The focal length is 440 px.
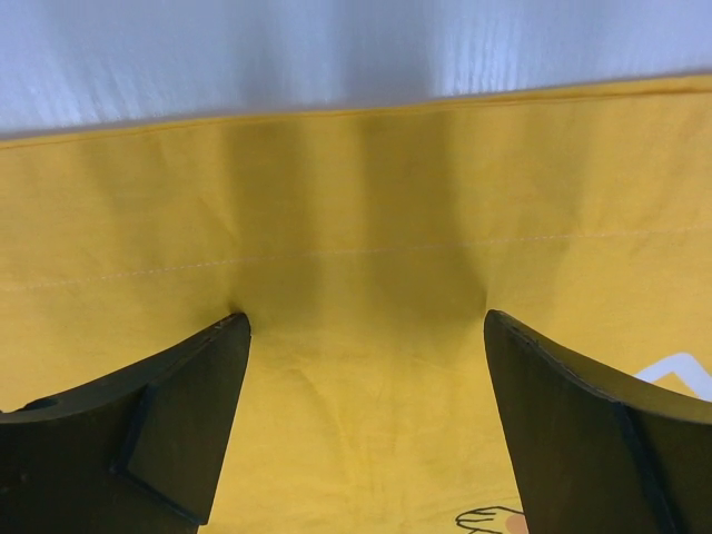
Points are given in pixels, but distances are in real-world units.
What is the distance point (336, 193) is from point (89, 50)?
0.068m

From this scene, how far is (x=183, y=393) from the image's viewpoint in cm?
9.8

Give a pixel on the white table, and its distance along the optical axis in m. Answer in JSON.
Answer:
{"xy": [335, 57], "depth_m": 0.107}

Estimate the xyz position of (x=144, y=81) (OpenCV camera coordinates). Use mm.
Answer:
(-54, -46, 106)

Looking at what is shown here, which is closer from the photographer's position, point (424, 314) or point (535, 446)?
point (535, 446)

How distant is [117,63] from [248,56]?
32 mm

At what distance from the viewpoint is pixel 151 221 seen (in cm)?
12.3

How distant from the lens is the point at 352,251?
13.4cm

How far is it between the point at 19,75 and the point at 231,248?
65 millimetres

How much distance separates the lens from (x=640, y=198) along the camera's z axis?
133mm

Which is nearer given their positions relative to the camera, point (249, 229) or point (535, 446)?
point (535, 446)

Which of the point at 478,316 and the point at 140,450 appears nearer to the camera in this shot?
the point at 140,450

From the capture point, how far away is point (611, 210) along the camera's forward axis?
13.4 centimetres

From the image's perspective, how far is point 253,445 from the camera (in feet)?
0.573

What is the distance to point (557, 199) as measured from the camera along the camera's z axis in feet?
0.428

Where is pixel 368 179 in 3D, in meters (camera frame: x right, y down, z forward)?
(0.002, -0.025, 0.123)

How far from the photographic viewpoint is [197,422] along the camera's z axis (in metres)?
0.106
